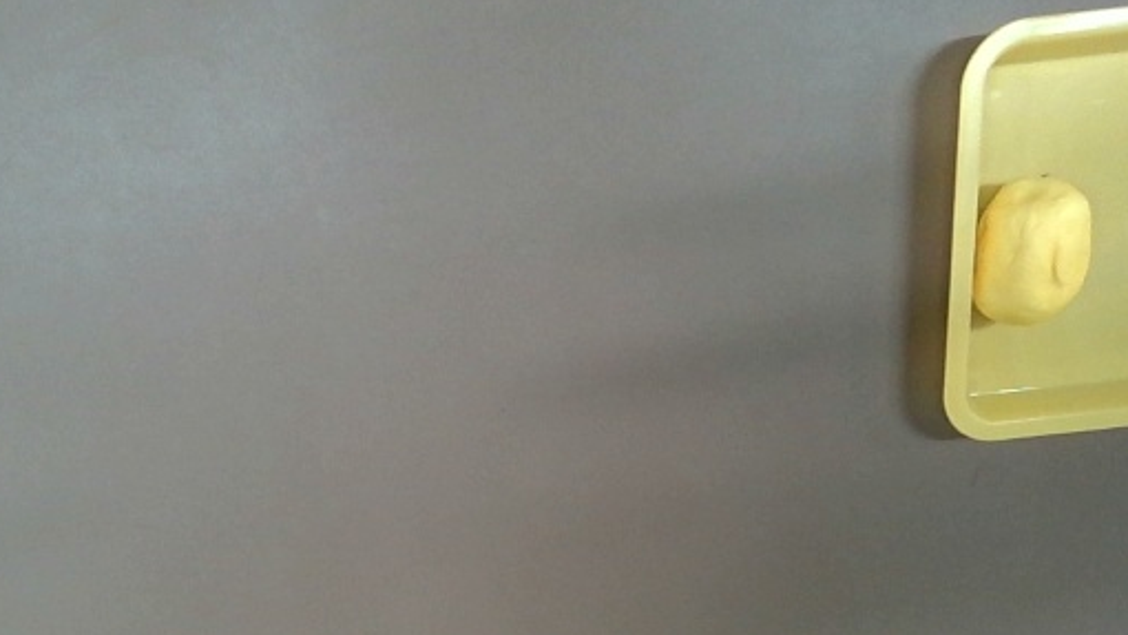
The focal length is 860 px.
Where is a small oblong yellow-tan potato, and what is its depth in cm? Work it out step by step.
Location: (1036, 222)
Edges: (1027, 323), (1038, 177)
Size in the image = √((1038 − 1027)² + (323 − 177)²) = 146 px
Real size ≈ 9.0 cm
Depth = focal length × real size / size in the image = 860 × 9.0 / 146 = 53.0 cm
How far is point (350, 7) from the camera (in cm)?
51.9
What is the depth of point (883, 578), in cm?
63.1
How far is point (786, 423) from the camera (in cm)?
59.7
